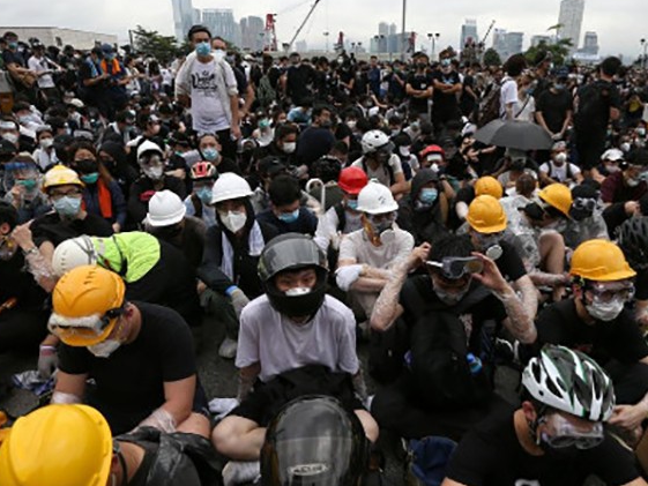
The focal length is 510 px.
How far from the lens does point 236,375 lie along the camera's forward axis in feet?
16.4

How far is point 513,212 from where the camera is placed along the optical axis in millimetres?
5570

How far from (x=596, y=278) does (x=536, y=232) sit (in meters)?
2.08

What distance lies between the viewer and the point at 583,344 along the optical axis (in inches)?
134

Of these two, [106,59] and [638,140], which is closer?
[638,140]

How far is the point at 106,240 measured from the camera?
445 centimetres

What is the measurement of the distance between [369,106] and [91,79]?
28.7 ft

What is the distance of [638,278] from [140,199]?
605cm

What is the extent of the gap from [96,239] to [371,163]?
406cm

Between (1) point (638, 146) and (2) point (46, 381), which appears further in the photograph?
(1) point (638, 146)

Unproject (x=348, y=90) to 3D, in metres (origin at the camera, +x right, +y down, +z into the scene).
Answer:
(1.01, -5.86, 19.91)

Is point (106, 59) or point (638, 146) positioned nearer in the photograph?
point (638, 146)

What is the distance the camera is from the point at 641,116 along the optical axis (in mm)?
14099

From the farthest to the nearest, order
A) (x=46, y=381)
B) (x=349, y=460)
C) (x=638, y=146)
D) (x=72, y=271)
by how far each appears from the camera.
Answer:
(x=638, y=146) > (x=46, y=381) > (x=72, y=271) > (x=349, y=460)

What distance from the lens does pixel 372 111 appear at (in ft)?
48.0

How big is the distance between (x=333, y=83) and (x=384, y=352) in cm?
1800

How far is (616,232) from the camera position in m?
5.97

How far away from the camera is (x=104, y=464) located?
2.03m

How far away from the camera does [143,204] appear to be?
7.06 meters

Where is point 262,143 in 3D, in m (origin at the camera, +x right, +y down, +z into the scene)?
(-1.17, -1.94, 10.27)

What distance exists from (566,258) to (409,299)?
282 centimetres

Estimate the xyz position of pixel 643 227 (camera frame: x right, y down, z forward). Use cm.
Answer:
(281, -13, 420)

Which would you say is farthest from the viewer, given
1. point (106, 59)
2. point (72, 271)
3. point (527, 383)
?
point (106, 59)
